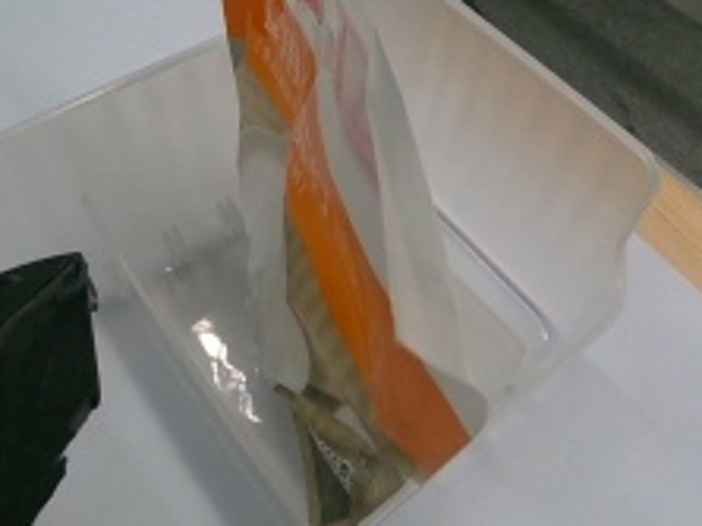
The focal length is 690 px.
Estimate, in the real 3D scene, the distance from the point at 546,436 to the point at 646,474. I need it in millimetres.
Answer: Approximately 38 millimetres
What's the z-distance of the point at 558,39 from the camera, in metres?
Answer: Approximately 1.36 metres
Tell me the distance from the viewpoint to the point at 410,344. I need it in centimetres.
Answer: Approximately 12 centimetres
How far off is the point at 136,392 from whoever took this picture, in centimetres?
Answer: Approximately 25 centimetres
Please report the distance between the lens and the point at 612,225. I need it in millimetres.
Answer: Approximately 232 millimetres
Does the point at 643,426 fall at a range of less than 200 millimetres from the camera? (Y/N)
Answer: N
